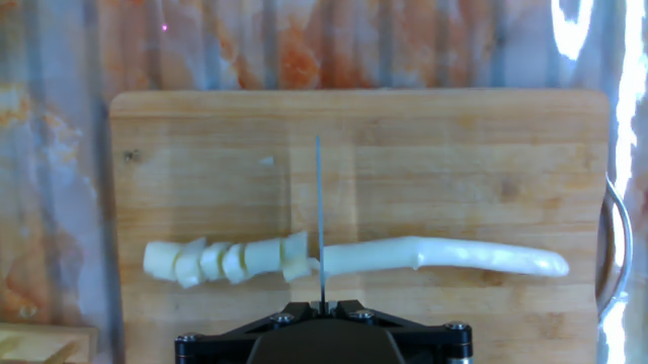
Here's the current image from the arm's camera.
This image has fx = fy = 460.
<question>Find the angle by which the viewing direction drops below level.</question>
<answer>85 deg</answer>
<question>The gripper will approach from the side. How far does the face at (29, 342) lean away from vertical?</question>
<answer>72 deg</answer>
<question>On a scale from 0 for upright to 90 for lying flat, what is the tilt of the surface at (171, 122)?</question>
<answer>89 deg</answer>
